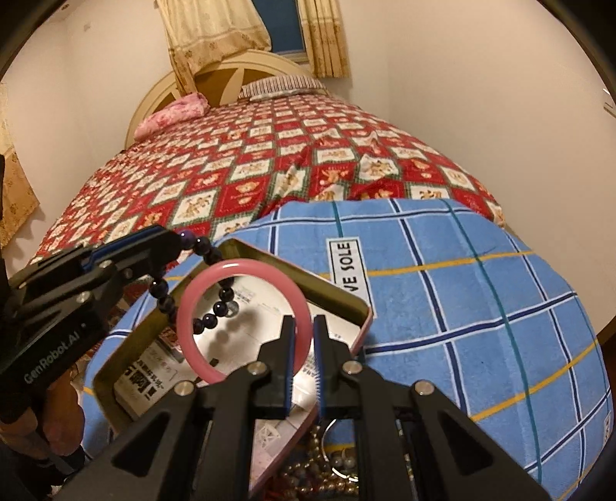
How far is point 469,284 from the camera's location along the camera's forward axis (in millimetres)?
198

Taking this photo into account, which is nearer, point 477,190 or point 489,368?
point 489,368

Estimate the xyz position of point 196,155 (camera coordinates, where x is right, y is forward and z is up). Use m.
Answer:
(-0.332, 0.644, 0.342)

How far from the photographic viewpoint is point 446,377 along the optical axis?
0.491 ft

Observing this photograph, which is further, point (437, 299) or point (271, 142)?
point (271, 142)

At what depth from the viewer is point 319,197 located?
0.339m

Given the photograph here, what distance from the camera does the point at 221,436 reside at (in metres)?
0.047

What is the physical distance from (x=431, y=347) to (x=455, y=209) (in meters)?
0.195

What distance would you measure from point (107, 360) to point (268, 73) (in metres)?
2.145

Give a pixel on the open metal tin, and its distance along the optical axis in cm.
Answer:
(127, 347), 15.6 cm

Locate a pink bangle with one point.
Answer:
(200,285)

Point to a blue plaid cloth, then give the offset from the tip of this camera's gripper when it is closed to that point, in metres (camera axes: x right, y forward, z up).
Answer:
(481, 308), offset (0.176, 0.049, -0.008)

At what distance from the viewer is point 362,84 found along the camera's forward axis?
169.0cm

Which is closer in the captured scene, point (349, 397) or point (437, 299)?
point (349, 397)

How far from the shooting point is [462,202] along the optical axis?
0.331m

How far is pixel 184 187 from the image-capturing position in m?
0.446

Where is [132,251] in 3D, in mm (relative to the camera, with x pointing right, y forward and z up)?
(-89, 102, 6)

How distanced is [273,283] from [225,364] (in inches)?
4.04

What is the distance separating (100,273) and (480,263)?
321 millimetres

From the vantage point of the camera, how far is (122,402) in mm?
142
